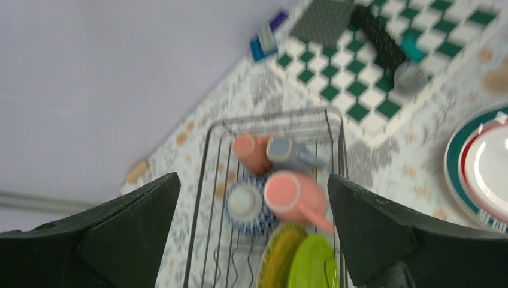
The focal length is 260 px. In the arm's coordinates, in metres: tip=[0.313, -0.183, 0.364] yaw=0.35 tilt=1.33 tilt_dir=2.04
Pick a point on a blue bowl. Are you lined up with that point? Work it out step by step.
Blue bowl: pixel (251, 218)
Where the gripper would land if lowered straight down: (342, 236)
Offset right in the picture ≈ -0.139 m
Offset up in the picture ≈ 0.027 m
Picture right, in the arm's axes = (cos(yaw), sin(yaw)) = (cos(0.35), sin(0.35)) = (0.939, 0.343)
Picture up, in the arm's axes = (-sin(yaw), cos(yaw)) = (-0.343, 0.939)
Move = offset right × picture right + offset up × picture up = -0.139 × (0.939, 0.343) + 0.027 × (-0.343, 0.939) = (-0.140, -0.022) m
Goal = tip + move = (0.313, -0.183) + (-0.140, -0.022) = (0.173, -0.205) m
Distance to move = √((-0.140)² + (-0.022)²) = 0.142 m
Lined up (within 0.02 m)? 0.142 ≥ 0.02, so no
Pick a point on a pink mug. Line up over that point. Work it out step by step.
Pink mug: pixel (295, 196)
Where the gripper would land if lowered straight down: (342, 236)
Offset right in the picture ≈ -0.040 m
Offset up in the picture ≈ 0.043 m
Picture right, in the arm's axes = (cos(yaw), sin(yaw)) = (cos(0.35), sin(0.35)) = (0.939, 0.343)
Picture up, in the arm's axes = (-sin(yaw), cos(yaw)) = (-0.343, 0.939)
Move = offset right × picture right + offset up × picture up = -0.040 × (0.939, 0.343) + 0.043 × (-0.343, 0.939) = (-0.052, 0.027) m
Goal = tip + move = (0.313, -0.183) + (-0.052, 0.027) = (0.261, -0.156) m
Distance to move = √((-0.052)² + 0.027²) = 0.059 m
Already lined up (within 0.02 m)? 0.059 ≥ 0.02, so no
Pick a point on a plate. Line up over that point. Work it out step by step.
Plate: pixel (313, 273)
Where the gripper would land if lowered straight down: (342, 236)
Offset right in the picture ≈ -0.033 m
Offset up in the picture ≈ -0.055 m
Picture right, in the arm's axes = (cos(yaw), sin(yaw)) = (cos(0.35), sin(0.35)) = (0.939, 0.343)
Picture up, in the arm's axes = (-sin(yaw), cos(yaw)) = (-0.343, 0.939)
Move = offset right × picture right + offset up × picture up = -0.033 × (0.939, 0.343) + (-0.055) × (-0.343, 0.939) = (-0.012, -0.063) m
Goal = tip + move = (0.313, -0.183) + (-0.012, -0.063) = (0.301, -0.246) m
Distance to move = √((-0.012)² + (-0.063)²) = 0.064 m
Already lined up (within 0.02 m)? 0.064 ≥ 0.02, so no
